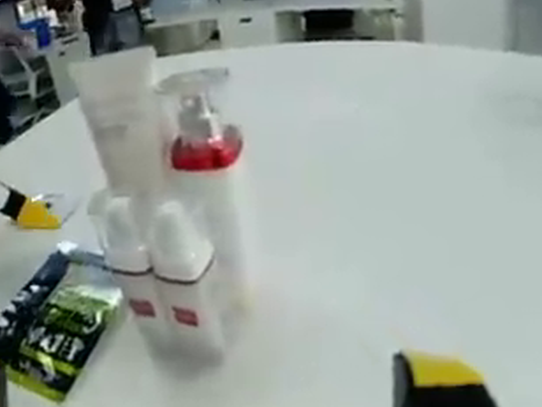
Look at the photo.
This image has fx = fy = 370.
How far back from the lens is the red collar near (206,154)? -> 19.6 centimetres
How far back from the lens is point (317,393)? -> 20.2 centimetres
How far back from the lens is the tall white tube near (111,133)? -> 20.0 centimetres
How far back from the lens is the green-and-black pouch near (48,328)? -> 24.3 centimetres
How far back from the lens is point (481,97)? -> 57.9 centimetres
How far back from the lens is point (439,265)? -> 27.8 centimetres
